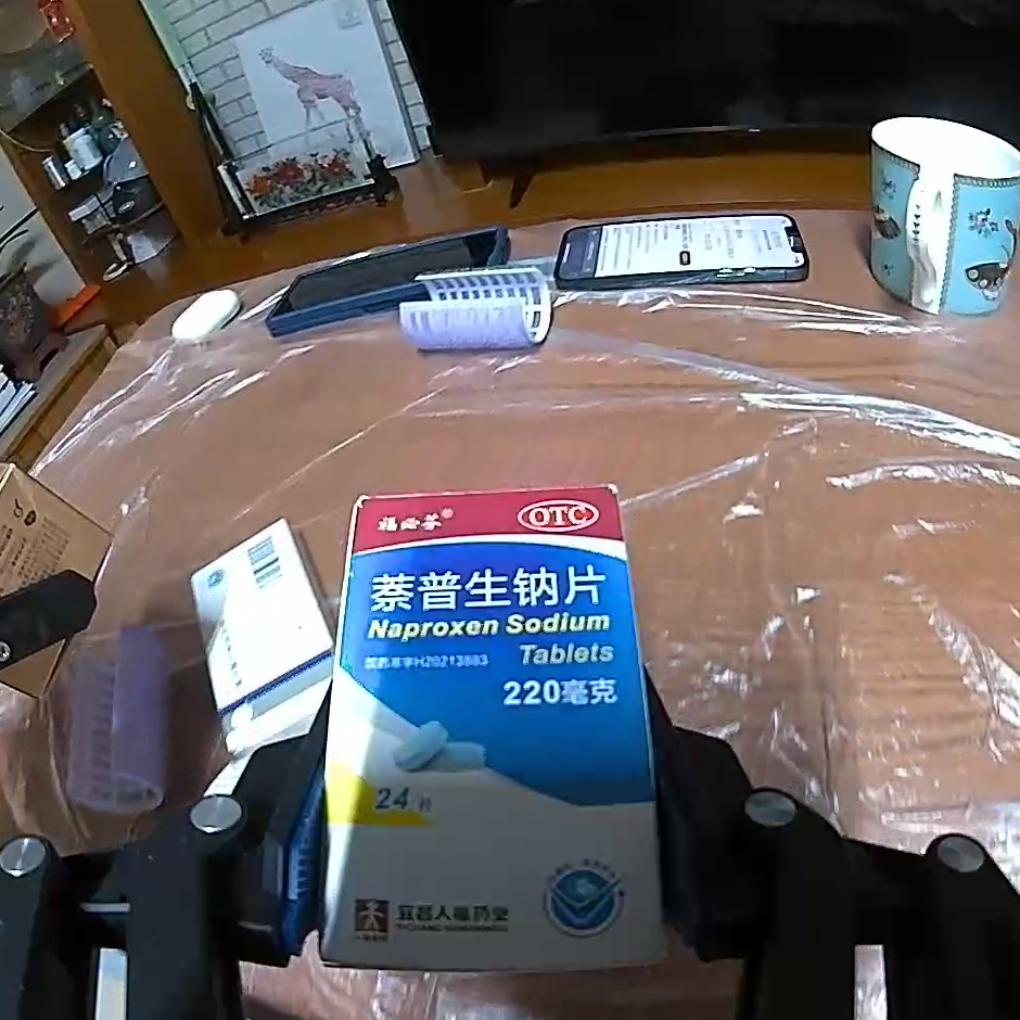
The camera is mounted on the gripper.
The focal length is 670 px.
Operator: the blue-and-white Naproxen tablet box at (494, 719) how wide
Answer in m. Answer in JSON.
Robot: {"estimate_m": 0.045}
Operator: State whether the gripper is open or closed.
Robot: Partly open, gripping a box
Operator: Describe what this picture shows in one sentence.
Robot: A black gripper holds a medicine box over a wooden table covered in clear plastic, with phones, lilac hair rollers, a mug and other small items around it.
Operator: Depth-wise, the purple hair roller at (119, 719) or the blue-and-white Naproxen tablet box at (494, 719): which comes first? Answer in JSON.
Robot: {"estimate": "blue-and-white Naproxen tablet box"}
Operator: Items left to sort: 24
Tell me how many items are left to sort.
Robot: 24 items
Operator: Please report the distance between the lens and the small white carton at (260, 622). Answer in m. Answer in JSON.
Robot: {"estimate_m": 0.246}
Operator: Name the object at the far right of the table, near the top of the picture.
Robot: A light blue patterned mug
